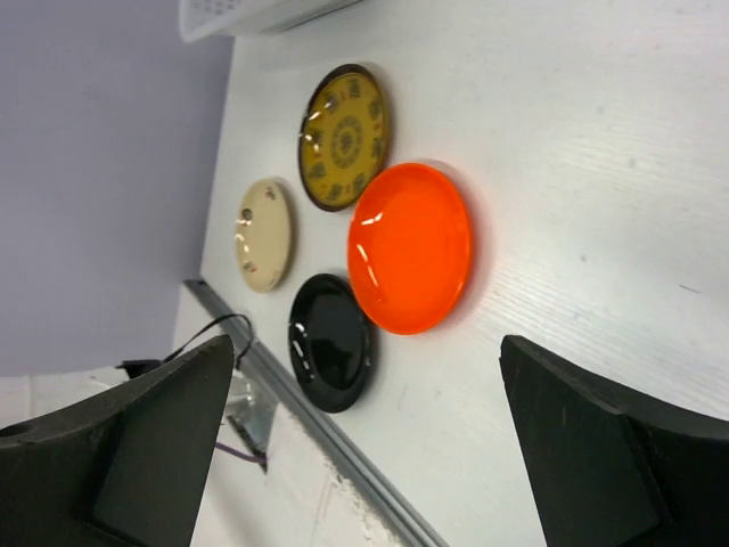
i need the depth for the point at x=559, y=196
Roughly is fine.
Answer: approx. 0.30 meters
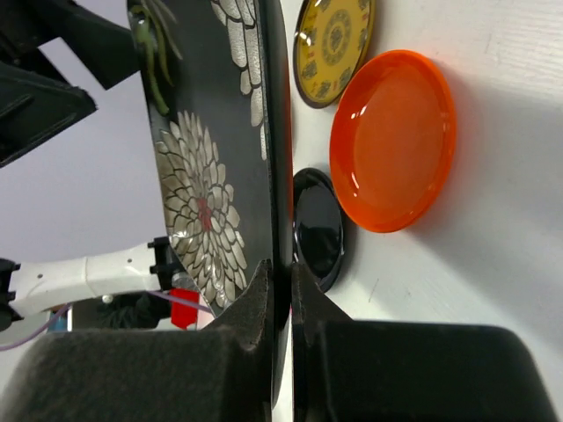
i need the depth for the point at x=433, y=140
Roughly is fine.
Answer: approx. 0.26 meters
